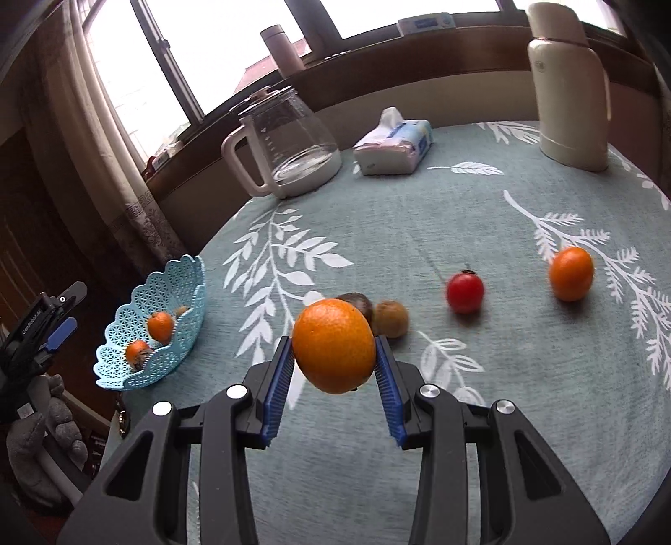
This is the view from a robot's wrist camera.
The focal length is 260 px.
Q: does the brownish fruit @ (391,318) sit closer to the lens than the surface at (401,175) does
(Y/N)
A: Y
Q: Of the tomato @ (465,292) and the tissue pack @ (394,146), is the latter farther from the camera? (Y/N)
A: Y
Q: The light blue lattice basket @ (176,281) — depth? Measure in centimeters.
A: 33.8 centimeters
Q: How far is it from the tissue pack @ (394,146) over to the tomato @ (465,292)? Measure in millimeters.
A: 255 millimeters
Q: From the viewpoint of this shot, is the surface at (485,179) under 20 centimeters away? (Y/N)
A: N
